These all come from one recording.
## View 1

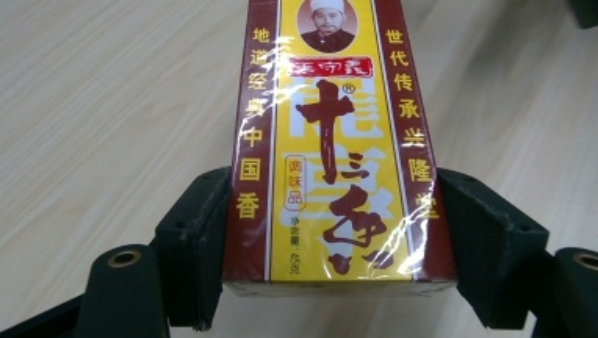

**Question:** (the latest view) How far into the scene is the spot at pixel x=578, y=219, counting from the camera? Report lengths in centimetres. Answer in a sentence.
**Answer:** The distance from the camera to the spot at pixel x=578, y=219 is 14.8 centimeters.

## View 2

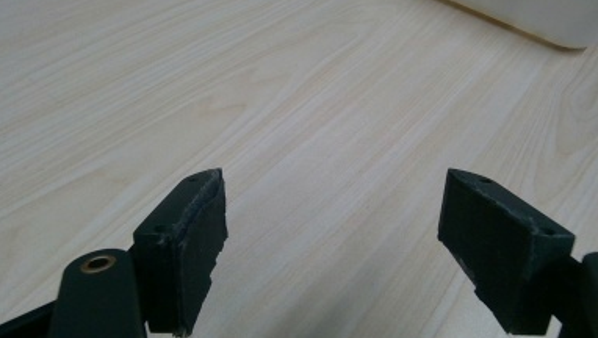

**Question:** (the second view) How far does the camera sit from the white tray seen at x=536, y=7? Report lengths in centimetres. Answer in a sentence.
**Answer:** The z-distance from the camera to the white tray seen at x=536, y=7 is 24.8 centimeters.

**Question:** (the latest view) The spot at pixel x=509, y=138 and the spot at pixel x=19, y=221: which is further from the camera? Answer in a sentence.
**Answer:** Of the spot at pixel x=509, y=138 and the spot at pixel x=19, y=221, the one with the larger depth is the spot at pixel x=509, y=138.

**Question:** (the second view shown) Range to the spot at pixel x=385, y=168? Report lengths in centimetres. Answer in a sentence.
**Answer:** Relative to the camera, the spot at pixel x=385, y=168 sits at a depth of 18.9 centimeters.

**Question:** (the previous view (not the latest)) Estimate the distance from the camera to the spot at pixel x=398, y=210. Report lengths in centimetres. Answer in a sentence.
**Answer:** The camera is separated from the spot at pixel x=398, y=210 by 8.0 centimeters.

